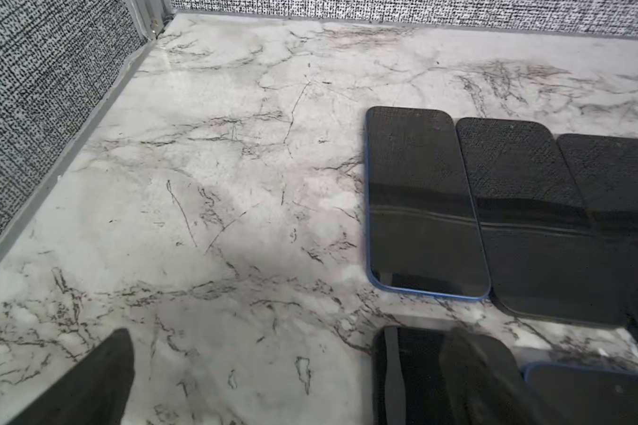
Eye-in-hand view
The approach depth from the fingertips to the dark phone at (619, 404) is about 1 inch.
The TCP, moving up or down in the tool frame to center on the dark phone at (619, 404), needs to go 3 inches down.
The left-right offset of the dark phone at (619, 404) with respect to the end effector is 6 inches right.
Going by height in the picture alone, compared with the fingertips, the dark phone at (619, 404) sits lower.
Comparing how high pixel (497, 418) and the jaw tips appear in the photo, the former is lower.
